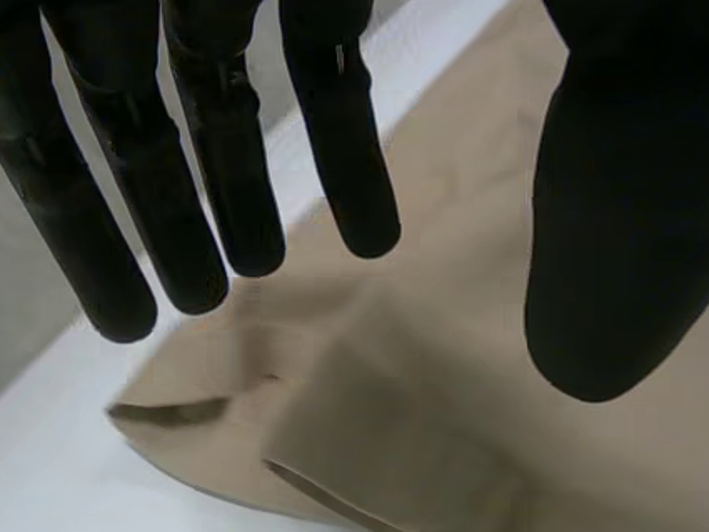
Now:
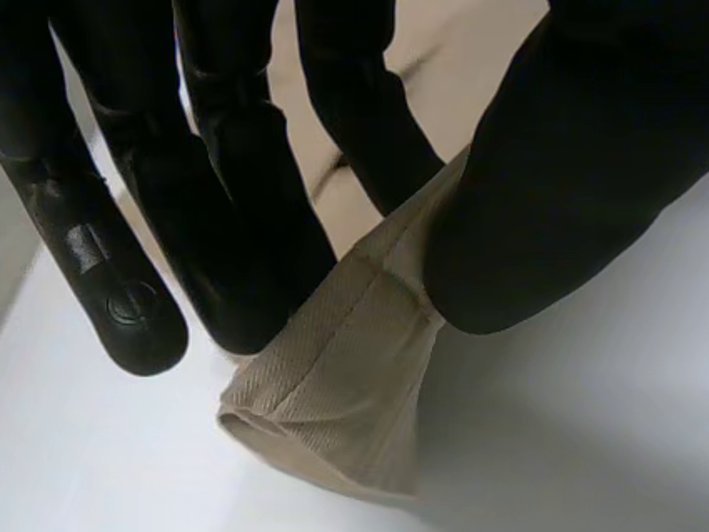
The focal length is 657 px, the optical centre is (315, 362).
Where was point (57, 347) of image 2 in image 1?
[51, 426]
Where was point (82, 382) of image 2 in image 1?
[58, 478]
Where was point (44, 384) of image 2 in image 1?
[20, 464]
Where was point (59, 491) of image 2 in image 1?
out of view
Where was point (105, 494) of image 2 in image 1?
out of view
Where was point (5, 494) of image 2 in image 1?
out of view
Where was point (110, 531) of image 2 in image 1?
out of view
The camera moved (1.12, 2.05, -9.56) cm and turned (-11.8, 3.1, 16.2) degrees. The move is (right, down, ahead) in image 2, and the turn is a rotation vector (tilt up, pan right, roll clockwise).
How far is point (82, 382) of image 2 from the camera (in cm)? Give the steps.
Match in image 1: (58, 478)
Lens distortion: small
With the camera's turn undone = (58, 478) rotated by (11.8, -3.1, -16.2) degrees = (48, 416)
Parallax in x = 48 - 82 = -34 px
Pixels from centre = 48 - 315 = -267 px
Depth = (focal length * move right - pixels from centre * move ahead) / parallax = (657 * 1.12 - (-267) * (-9.56)) / (-34) = (735.84 - 2552.52) / (-34) = -1816.68 / (-34) = 53.4 cm
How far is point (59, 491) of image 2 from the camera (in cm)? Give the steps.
Match in image 1: out of view, so can't triangulate
Depth ≈ 48.8 cm
